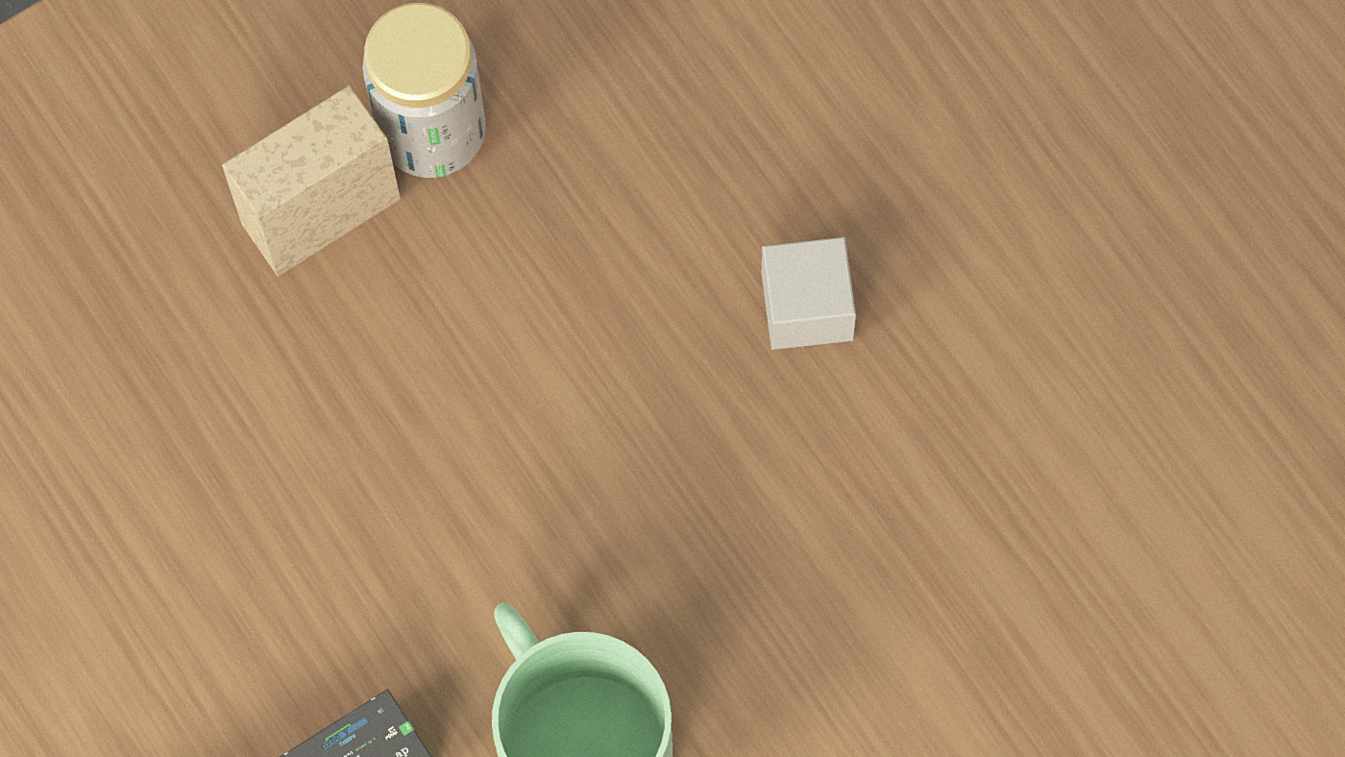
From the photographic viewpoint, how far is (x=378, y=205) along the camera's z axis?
2058 millimetres

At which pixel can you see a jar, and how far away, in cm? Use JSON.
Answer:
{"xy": [425, 89], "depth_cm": 196.8}

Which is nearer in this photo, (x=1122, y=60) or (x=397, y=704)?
(x=397, y=704)

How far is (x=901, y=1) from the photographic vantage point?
210.5 cm

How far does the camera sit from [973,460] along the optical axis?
2.022 metres

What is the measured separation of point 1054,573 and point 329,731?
1.286 ft

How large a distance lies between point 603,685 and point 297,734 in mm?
163

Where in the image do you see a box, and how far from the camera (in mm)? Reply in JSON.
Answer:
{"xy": [312, 180], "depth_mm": 1977}

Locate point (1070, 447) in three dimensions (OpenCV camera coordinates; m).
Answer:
(0.214, 0.037, 2.024)

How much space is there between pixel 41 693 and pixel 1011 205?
23.03 inches

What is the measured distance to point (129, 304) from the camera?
2054 mm

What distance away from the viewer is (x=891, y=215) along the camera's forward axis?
206.6 cm

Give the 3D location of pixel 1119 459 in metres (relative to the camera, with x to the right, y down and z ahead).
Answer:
(0.240, 0.043, 2.021)

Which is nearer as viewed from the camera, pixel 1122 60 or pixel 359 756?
pixel 359 756

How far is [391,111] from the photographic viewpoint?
6.521 feet

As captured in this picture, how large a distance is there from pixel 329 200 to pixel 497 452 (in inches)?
6.39

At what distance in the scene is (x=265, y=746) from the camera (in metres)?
1.977

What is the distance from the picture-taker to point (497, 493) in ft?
6.623
